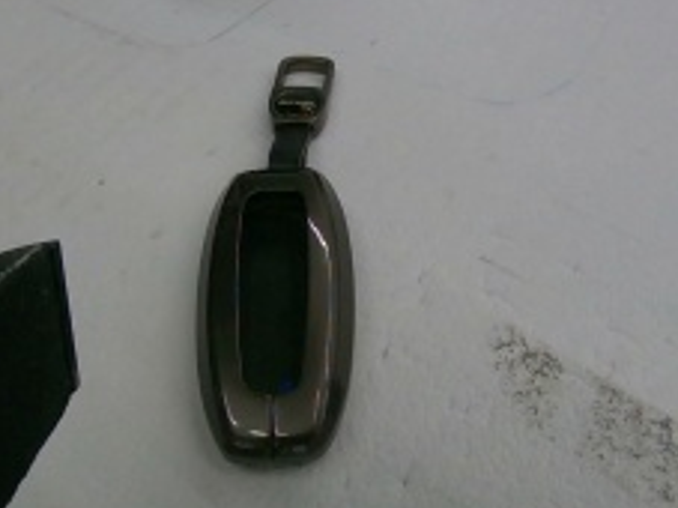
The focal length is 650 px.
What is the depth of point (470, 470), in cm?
15.2
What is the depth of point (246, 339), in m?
0.164
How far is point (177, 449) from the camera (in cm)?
15.8
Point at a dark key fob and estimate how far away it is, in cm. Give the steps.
Position in the image: (276, 315)
Edge pixels: (204, 261), (350, 261)
Size in the image = 350 - 204 = 146 px
True size ≈ 4.0 cm
Depth = focal length · true size / size in the image = 650 · 4.0 / 146 = 17.8 cm
